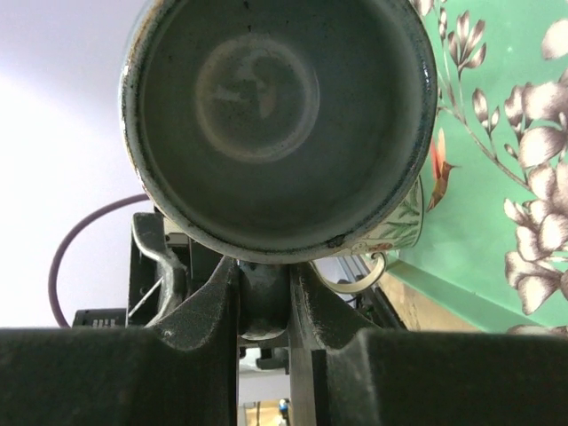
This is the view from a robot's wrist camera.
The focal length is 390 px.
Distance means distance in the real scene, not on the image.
**Question:** How far off is the spot at pixel [75, 281] from the spot at pixel [402, 23]?
**Answer:** 0.801m

**Question:** Can you see whether the spot at pixel [481, 76] or the spot at pixel [402, 23] is farther from the camera?
**Answer:** The spot at pixel [481, 76]

**Question:** How far back from the lens is the spot at pixel [144, 102]?
**Answer:** 0.100m

**Question:** I'd like the distance from the camera to the spot at pixel [248, 254].
**Answer:** 0.109m

